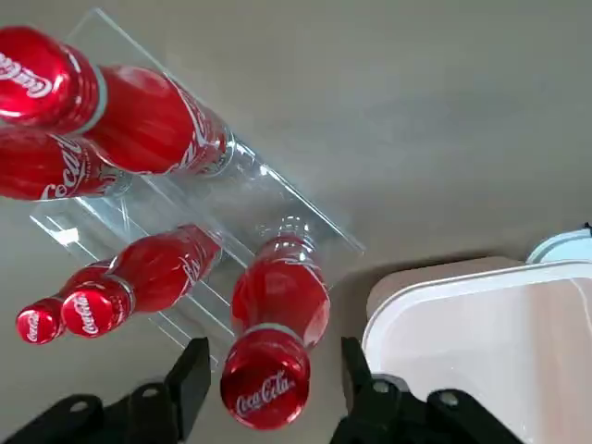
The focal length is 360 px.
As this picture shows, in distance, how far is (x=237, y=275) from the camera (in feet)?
1.468

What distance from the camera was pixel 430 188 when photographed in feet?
1.404

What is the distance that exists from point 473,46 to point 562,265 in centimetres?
26.5

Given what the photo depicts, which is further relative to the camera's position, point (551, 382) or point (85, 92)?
point (551, 382)

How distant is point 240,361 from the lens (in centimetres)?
11.1

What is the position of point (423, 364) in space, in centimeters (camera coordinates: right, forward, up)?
(16.0, 45.2, -17.9)

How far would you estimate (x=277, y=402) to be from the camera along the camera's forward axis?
0.108 metres

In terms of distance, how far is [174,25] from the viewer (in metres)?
0.415

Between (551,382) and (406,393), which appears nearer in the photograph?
(406,393)

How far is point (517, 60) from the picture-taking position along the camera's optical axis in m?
0.408

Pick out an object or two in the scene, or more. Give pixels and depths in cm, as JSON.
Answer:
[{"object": "bottle", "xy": [278, 300], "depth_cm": 15.1}]

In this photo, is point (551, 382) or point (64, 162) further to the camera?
point (551, 382)

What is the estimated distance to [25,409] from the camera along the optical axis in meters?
0.476

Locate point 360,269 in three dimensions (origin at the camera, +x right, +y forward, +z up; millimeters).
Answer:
(78, 442, -57)

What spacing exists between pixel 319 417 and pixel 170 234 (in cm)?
33.7

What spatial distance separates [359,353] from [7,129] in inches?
10.16

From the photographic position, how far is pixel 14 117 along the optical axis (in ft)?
0.334

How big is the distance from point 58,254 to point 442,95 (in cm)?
51.0
